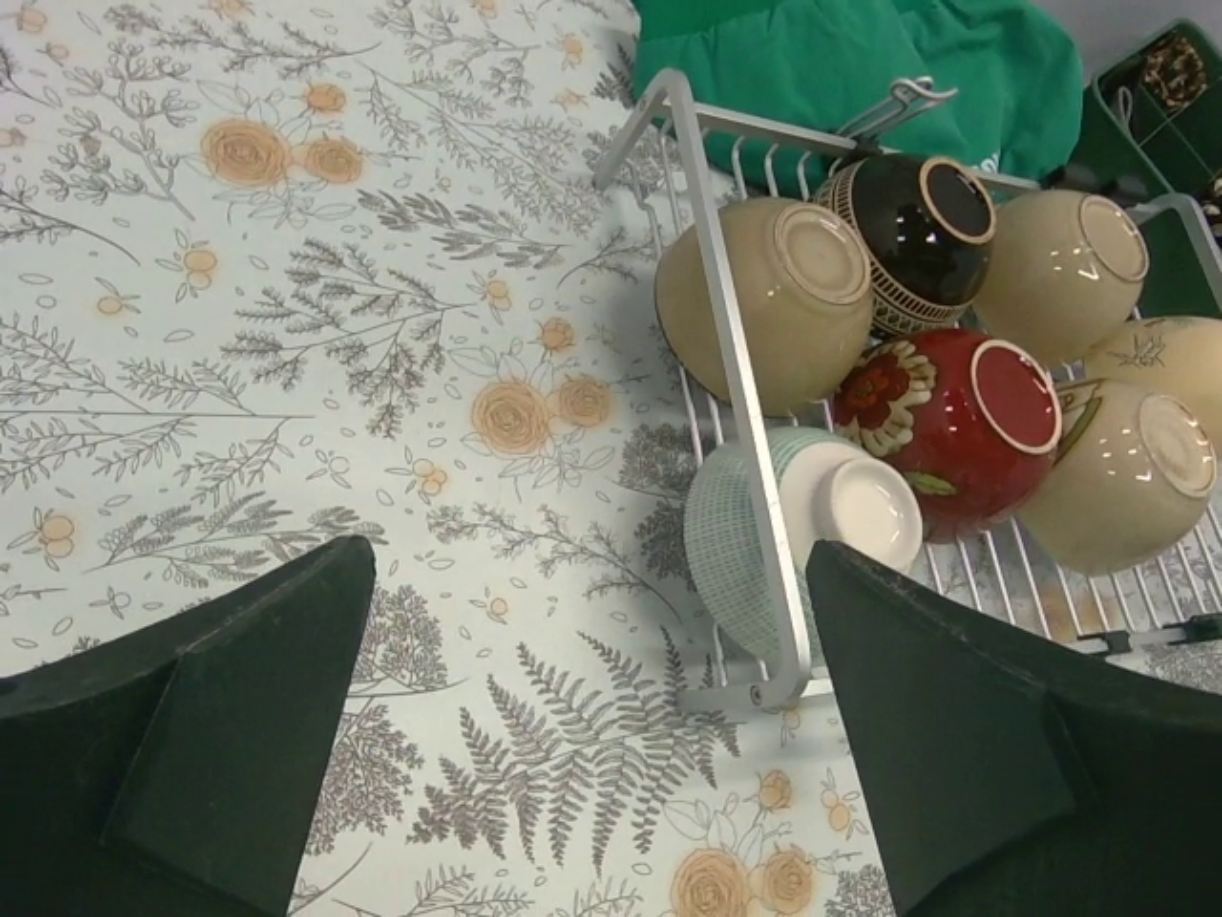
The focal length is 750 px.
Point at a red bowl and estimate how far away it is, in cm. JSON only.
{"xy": [951, 405], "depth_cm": 34.3}
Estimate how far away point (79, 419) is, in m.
0.30
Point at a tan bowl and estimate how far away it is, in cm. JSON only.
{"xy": [1072, 258], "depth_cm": 42.5}
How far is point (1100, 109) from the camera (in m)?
0.53
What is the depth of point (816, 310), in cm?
32.8
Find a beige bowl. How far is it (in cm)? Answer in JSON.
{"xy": [1127, 488], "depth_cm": 38.0}
